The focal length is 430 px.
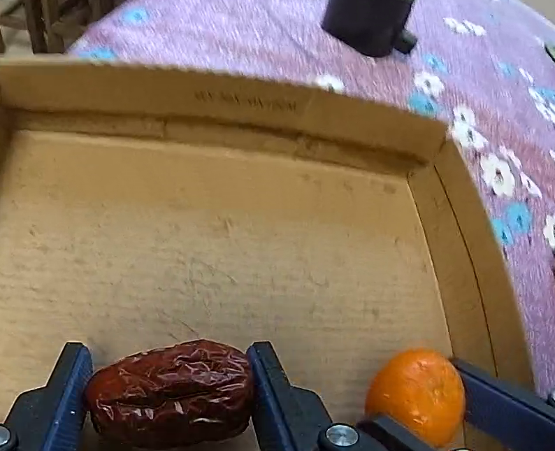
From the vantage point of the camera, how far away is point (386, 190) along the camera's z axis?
0.206 meters

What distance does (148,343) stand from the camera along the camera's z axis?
129mm

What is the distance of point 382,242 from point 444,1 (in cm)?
36.0

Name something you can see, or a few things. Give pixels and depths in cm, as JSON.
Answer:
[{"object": "mandarin", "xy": [414, 396], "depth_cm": 12.2}, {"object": "wrinkled red date", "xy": [170, 403], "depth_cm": 9.3}, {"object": "cardboard box", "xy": [215, 106], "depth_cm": 16.8}]

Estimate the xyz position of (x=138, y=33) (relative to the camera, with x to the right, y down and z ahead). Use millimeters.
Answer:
(-74, -112, 222)

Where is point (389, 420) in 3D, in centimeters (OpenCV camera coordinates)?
(3.4, 5.2, 10.9)

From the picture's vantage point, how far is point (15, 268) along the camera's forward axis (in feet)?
0.413

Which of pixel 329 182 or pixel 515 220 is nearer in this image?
pixel 329 182

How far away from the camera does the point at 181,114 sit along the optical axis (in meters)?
0.167

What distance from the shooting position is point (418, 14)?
35.6 cm

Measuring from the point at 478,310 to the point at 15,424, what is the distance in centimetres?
16.7

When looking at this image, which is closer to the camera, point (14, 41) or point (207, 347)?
point (207, 347)

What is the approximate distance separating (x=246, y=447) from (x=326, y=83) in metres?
0.193

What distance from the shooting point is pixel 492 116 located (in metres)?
0.273

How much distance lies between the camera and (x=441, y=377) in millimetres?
125

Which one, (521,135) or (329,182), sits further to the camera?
(521,135)

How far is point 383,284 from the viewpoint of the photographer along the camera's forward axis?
17.4 cm

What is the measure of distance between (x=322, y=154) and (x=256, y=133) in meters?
0.033
